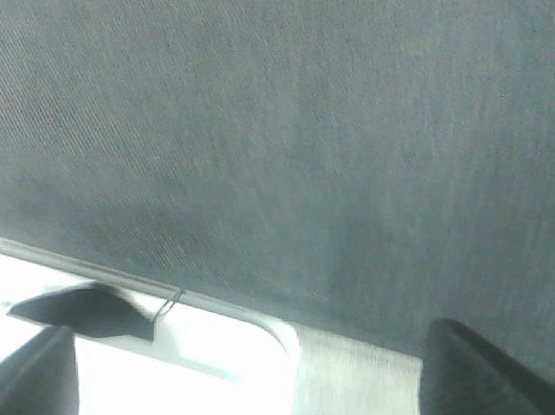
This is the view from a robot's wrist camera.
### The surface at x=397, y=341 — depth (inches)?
Approximately 11.0 in.

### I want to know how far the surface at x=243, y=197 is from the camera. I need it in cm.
Approximately 28.7 cm.

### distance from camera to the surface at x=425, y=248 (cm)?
Approximately 27.7 cm.

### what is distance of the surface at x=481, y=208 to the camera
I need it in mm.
Approximately 274 mm.

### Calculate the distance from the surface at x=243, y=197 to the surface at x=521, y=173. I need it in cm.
Approximately 12.5 cm.

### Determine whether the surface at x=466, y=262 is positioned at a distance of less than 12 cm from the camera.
No.

